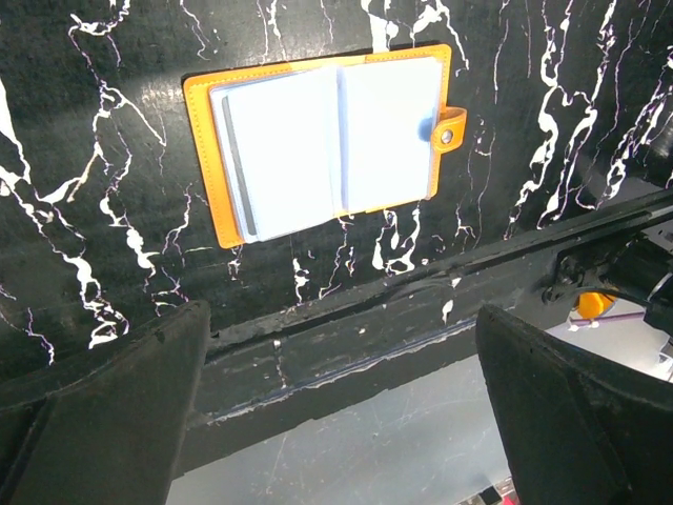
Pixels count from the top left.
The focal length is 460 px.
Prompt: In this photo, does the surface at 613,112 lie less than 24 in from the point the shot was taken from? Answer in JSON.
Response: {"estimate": true}

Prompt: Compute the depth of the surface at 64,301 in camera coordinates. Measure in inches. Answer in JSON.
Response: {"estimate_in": 10.7}

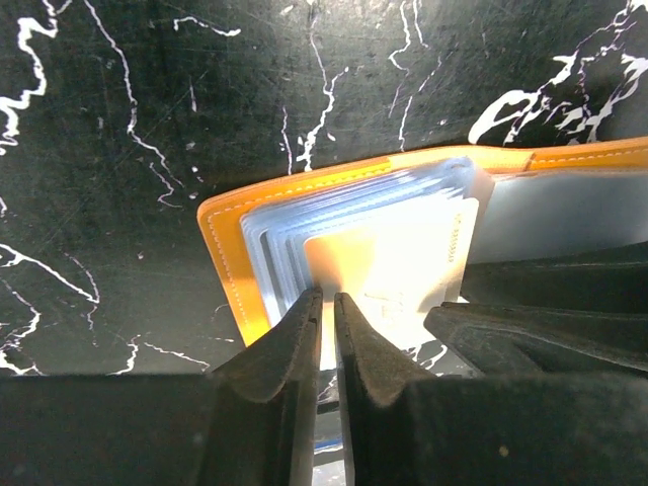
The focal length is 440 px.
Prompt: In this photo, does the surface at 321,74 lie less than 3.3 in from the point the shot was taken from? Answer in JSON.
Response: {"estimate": false}

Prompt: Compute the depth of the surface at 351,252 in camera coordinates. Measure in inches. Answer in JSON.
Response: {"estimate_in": 5.4}

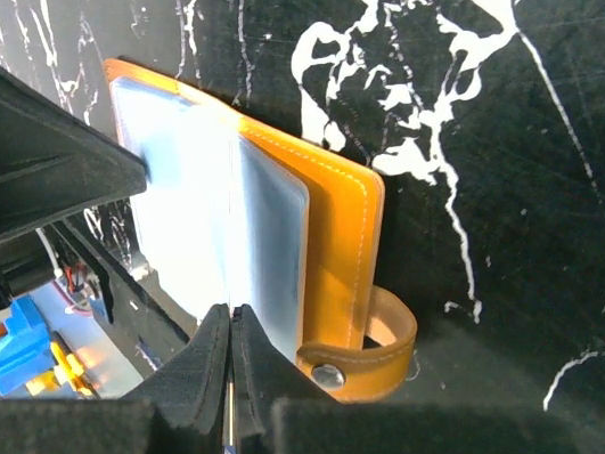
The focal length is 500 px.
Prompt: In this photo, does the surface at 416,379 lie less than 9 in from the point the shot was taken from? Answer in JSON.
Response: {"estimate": true}

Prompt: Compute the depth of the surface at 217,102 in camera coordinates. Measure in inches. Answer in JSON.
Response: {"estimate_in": 7.0}

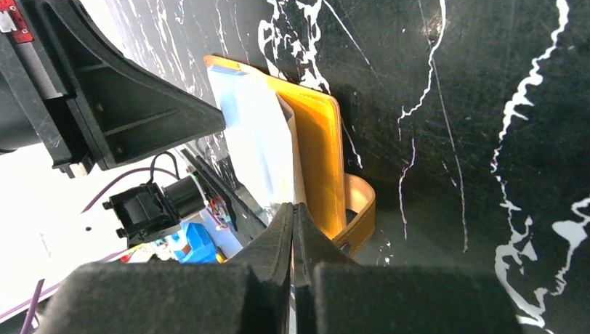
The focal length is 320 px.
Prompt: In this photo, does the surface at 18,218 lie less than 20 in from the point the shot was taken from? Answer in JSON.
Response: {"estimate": false}

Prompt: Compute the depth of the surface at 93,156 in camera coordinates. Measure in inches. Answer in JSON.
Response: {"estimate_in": 7.7}

